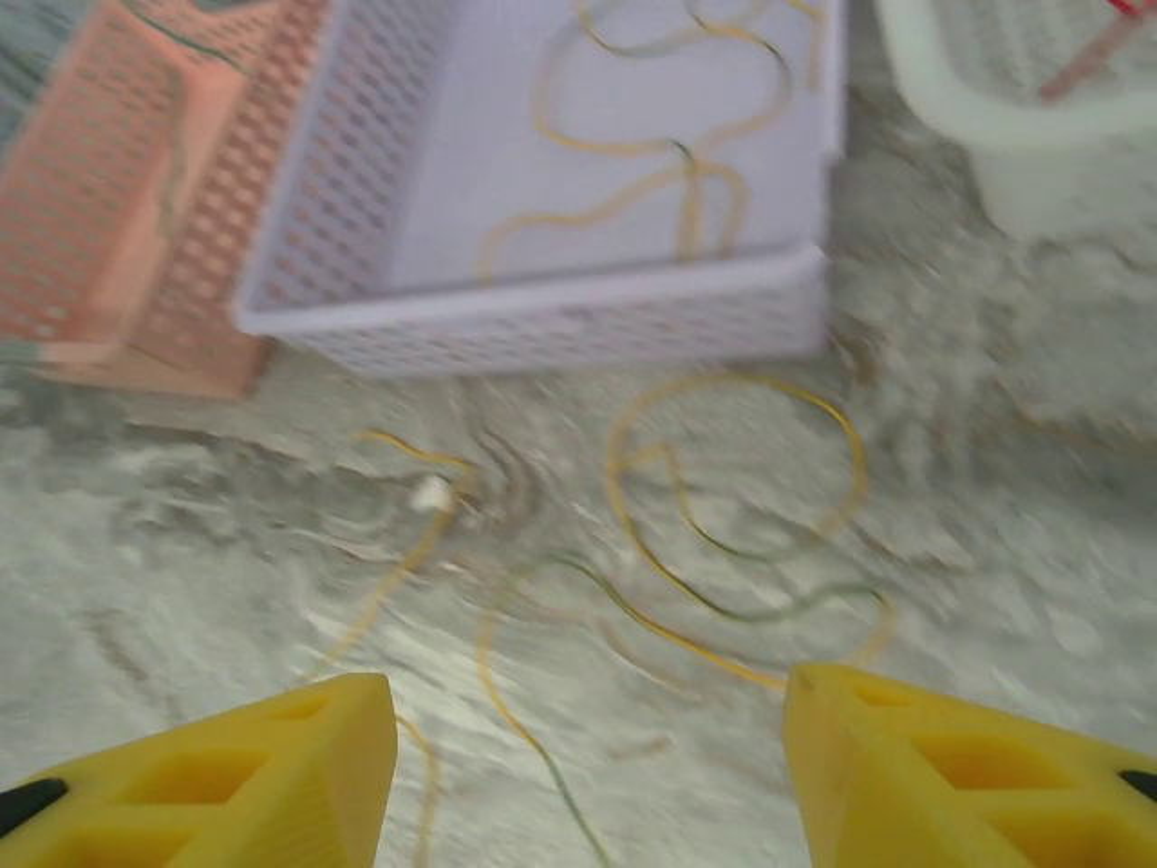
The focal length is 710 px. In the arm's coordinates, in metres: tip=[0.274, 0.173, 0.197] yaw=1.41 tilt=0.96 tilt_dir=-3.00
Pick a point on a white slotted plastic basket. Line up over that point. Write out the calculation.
White slotted plastic basket: at (1087, 149)
Where the gripper would land: (794, 747)
Offset right in the image ≈ 0.107 m
Offset up in the image ≈ 0.132 m
Image right, in the arm's axes = (cos(yaw), sin(yaw)) = (cos(1.41), sin(1.41)) = (0.160, 0.987)
Image up, in the arm's axes = (-sin(yaw), cos(yaw)) = (-0.987, 0.160)
Move = offset right × image right + offset up × image up = 0.107 × (0.160, 0.987) + 0.132 × (-0.987, 0.160) = (-0.113, 0.127) m
Target = tip + move = (0.274, 0.173) + (-0.113, 0.127) = (0.161, 0.300) m
Distance to move = √((-0.113)² + 0.127²) = 0.170 m
Already lined up (within 0.02 m)? 0.170 ≥ 0.02, so no
